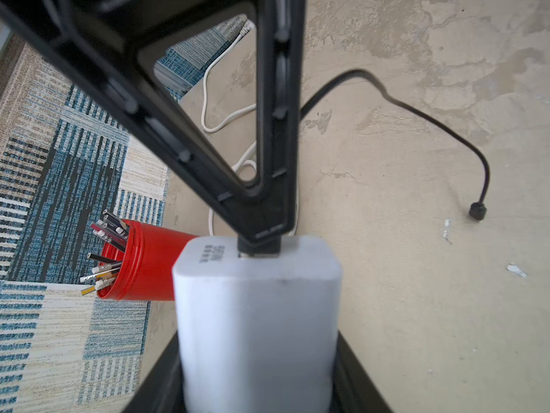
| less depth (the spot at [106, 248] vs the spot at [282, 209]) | spot at [282, 209] |
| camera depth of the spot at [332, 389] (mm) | 78 |
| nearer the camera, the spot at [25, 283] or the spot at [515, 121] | spot at [515, 121] |
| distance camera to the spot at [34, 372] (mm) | 404 |
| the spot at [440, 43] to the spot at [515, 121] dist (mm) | 112 |
